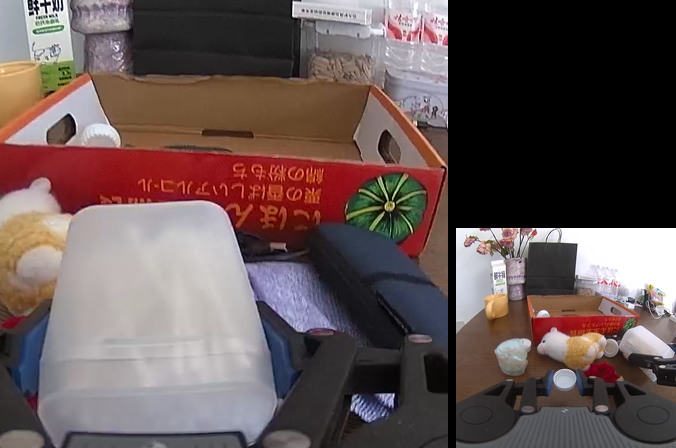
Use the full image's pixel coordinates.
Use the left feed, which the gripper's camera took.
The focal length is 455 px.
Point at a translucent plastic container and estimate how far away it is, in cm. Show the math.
Position in the image: (155, 299)
Edge pixels: (47, 324), (261, 321)
Apparent size = sqrt((261 - 47)^2 + (324 - 321)^2) = 214 px
Physical size: about 5.5 cm
Depth = focal length * physical size / apparent size = 455 * 5.5 / 214 = 11.7 cm
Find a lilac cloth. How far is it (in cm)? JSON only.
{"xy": [295, 299], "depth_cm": 23.4}
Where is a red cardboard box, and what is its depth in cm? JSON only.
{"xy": [216, 183], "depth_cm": 29.2}
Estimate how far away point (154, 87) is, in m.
0.499
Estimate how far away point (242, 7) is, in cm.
60.2
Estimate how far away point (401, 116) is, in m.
0.351
